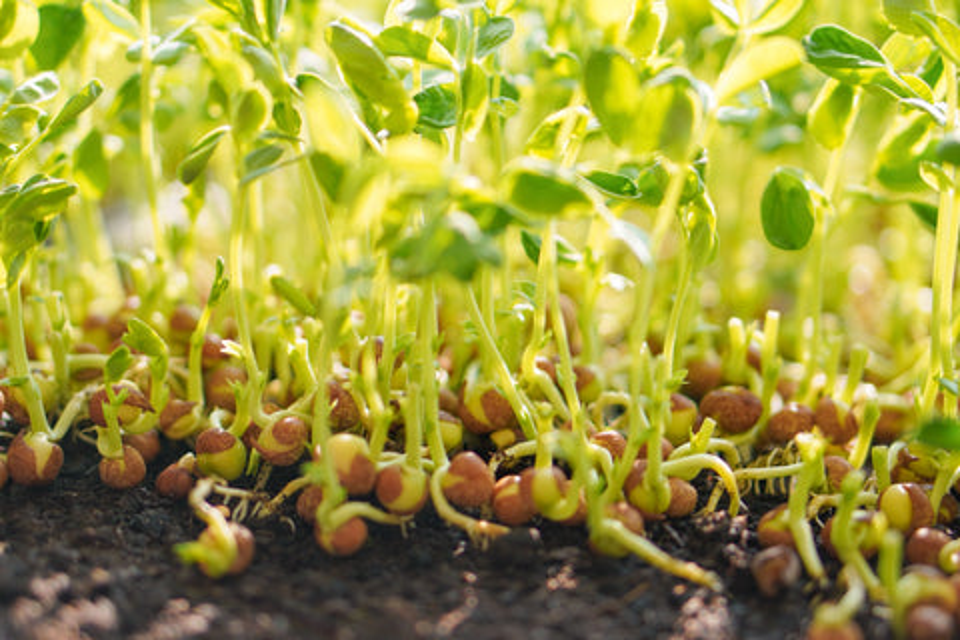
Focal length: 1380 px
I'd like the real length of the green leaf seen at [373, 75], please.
0.6 in.
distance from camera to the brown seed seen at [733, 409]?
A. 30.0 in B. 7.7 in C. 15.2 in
B. 7.7 in
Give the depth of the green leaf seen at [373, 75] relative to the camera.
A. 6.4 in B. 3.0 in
A. 6.4 in
